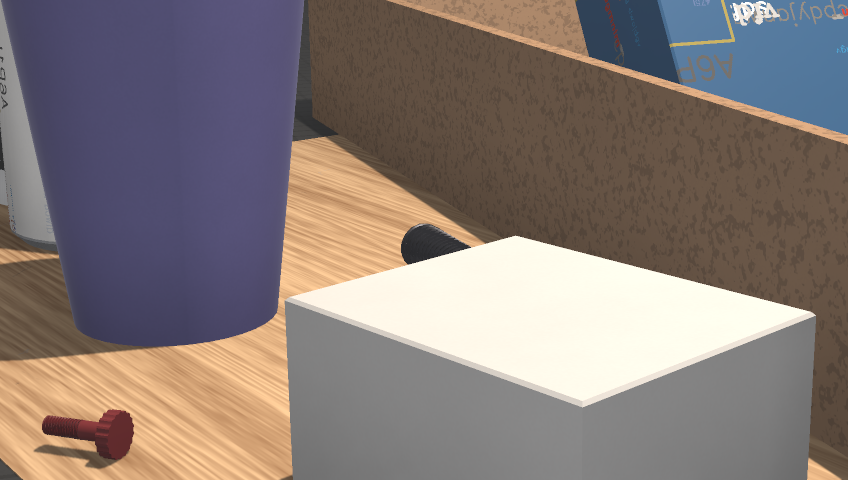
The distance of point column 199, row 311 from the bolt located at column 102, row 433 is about 0.087 m.
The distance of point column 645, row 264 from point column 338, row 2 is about 0.322 m.
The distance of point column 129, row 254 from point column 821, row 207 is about 0.196 m.
